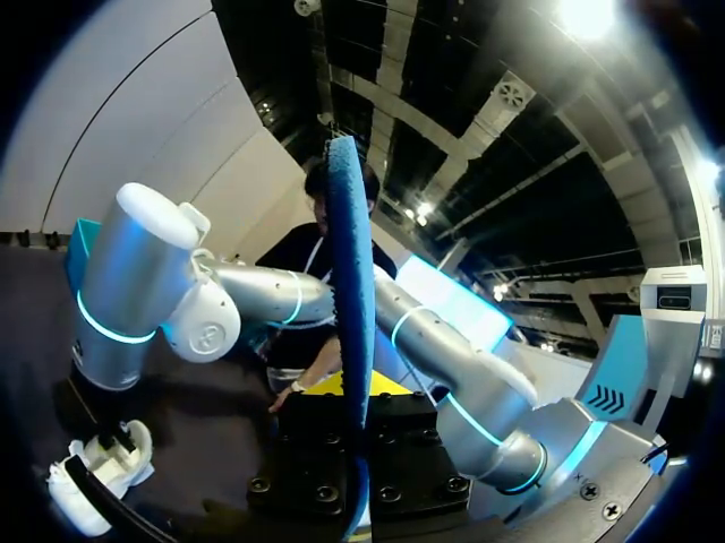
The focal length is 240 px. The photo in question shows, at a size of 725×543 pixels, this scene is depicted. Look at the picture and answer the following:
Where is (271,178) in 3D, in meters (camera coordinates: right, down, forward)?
(-0.979, -1.082, 2.338)

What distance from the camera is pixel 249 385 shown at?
2.329 ft

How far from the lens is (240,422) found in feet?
1.69

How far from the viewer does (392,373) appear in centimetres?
200.8

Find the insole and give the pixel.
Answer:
(350, 284)

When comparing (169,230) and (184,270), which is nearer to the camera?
(169,230)

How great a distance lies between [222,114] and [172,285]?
2.20 metres

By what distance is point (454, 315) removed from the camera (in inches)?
66.03

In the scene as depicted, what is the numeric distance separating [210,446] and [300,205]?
248.2 cm

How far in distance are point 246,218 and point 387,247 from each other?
1.56 metres

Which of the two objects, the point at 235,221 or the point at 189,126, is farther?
the point at 235,221

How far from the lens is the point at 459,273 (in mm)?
6835

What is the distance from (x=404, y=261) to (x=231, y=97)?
2.23 m

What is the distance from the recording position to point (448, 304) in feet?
5.70

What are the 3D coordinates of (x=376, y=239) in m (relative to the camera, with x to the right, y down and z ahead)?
(0.157, -0.374, 2.355)

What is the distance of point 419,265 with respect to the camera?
1993 millimetres

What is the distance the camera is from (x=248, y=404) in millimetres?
615

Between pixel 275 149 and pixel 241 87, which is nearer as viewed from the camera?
pixel 241 87
